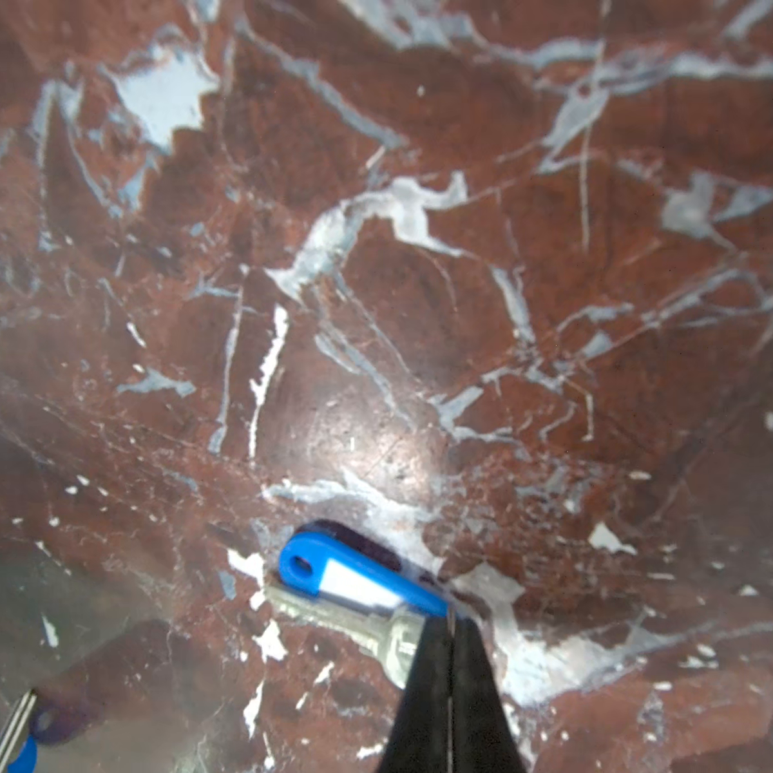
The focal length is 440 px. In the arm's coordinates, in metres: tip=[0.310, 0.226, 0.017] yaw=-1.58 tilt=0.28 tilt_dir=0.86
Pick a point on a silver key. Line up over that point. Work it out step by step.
Silver key: at (385, 637)
Where the gripper would land: (457, 606)
Gap right in the picture ~ -0.016 m
Gap up in the picture ~ -0.006 m
Picture right, in the arm's axes = (cos(yaw), sin(yaw)) = (cos(-1.58), sin(-1.58)) = (-0.009, -1.000)
Picture up, in the arm's axes = (-sin(yaw), cos(yaw)) = (1.000, -0.009)
Move = gap right * picture right + gap up * picture up = -0.016 * (-0.009, -1.000) + (-0.006) * (1.000, -0.009) = (-0.006, 0.016) m
New position = tip + move = (0.310, 0.226) + (-0.006, 0.016) = (0.304, 0.242) m
Distance to move = sqrt((-0.006)**2 + 0.016**2) = 0.017 m
Lined up before moving (within 0.02 m)? 0.017 < 0.02, so yes
